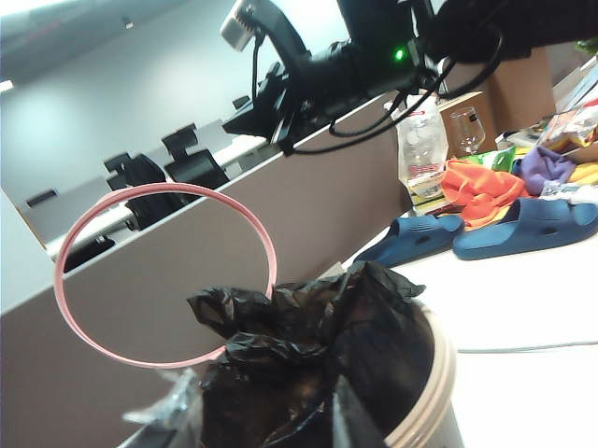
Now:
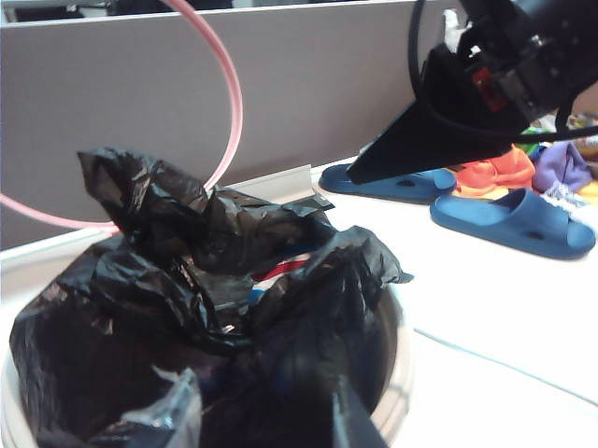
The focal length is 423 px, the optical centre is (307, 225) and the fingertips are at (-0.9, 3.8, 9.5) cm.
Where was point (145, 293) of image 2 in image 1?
[258, 350]
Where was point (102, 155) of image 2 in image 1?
[200, 294]
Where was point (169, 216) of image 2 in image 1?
[252, 311]
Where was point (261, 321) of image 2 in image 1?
[328, 334]
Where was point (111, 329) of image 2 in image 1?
[248, 377]
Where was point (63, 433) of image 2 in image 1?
out of view
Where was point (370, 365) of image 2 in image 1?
[419, 355]
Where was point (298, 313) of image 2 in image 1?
[349, 323]
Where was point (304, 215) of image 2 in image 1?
[336, 280]
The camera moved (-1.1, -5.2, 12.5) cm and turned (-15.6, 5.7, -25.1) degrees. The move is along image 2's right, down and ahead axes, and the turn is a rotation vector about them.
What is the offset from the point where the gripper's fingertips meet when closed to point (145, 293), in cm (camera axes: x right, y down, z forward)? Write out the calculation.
Match in image 1: (258, 350)
Lens distortion: small
Without the rotation = (258, 350) rotated by (15.6, -5.7, 25.1) degrees = (195, 195)
Disparity in y = 195 - 293 = -98 px
Pixels from centre = 195 - 225 = -30 px
Depth = (focal length * move down - pixels from centre * move ahead) / disparity = (423 * (-5.2) - (-30) * 12.5) / (-98) = (-2199.6 - (-375)) / (-98) = -1824.6 / (-98) = 18.6 cm
Right of the camera = (x - centre x) * depth / focal length = (145 - 307) * 18.6 / 423 = -7.1 cm
Down from the camera = (y - centre y) * depth / focal length = (293 - 225) * 18.6 / 423 = 3.0 cm
From the fingertips = (right, down, depth) - fingertips = (-7.1, 3.0, 18.6) - (-0.9, 3.8, 9.5) = (-6.2, -0.8, 9.1) cm
Would the fingertips close on that exact spot? no
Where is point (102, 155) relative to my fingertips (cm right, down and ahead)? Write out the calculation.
Match in image 1: (200, 294)
Lens distortion: small
Without the rotation = (200, 294) rotated by (15.6, -5.7, 25.1) degrees = (159, 118)
Disparity in x = 159 - 102 = 57 px
Pixels from centre = 159 - 307 = -148 px
Depth = (focal length * move right - pixels from centre * move ahead) / disparity = (423 * (-1.1) - (-148) * 12.5) / 57 = (-465.3 - (-1850)) / 57 = 1384.7 / 57 = 24.3 cm
Right of the camera = (x - centre x) * depth / focal length = (102 - 307) * 24.3 / 423 = -11.8 cm
Down from the camera = (y - centre y) * depth / focal length = (155 - 225) * 24.3 / 423 = -4.0 cm
From the fingertips = (right, down, depth) - fingertips = (-11.8, -4.0, 24.3) - (-0.9, 3.8, 9.5) = (-10.9, -7.8, 14.8) cm
Would the fingertips close on that exact spot? no
